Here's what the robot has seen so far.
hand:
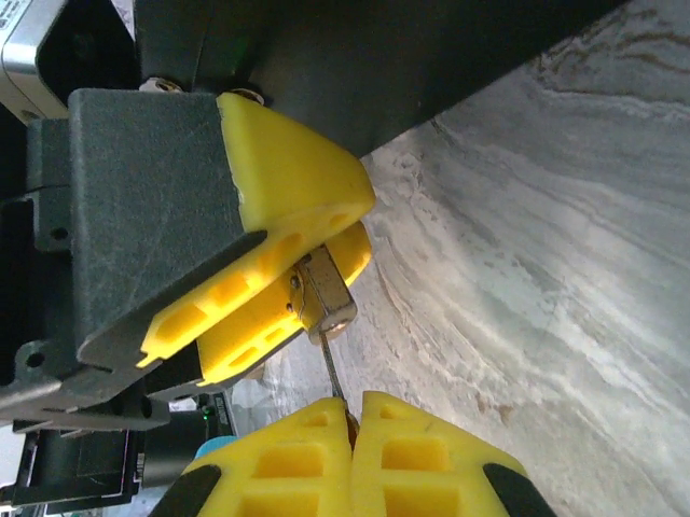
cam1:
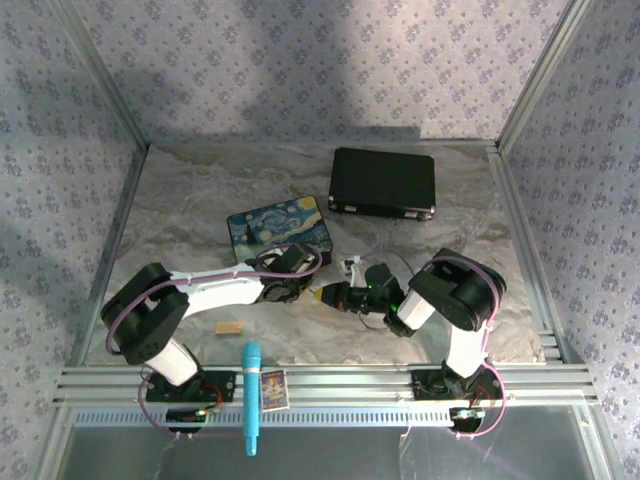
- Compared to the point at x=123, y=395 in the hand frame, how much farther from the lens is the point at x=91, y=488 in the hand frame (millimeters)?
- About 200 mm
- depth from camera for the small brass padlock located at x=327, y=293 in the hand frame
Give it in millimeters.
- About 97 mm
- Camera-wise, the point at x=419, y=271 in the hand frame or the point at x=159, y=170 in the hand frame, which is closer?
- The point at x=159, y=170 in the hand frame
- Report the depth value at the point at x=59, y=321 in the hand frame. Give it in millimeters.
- About 83 mm
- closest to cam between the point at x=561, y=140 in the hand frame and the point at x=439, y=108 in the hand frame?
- The point at x=561, y=140 in the hand frame
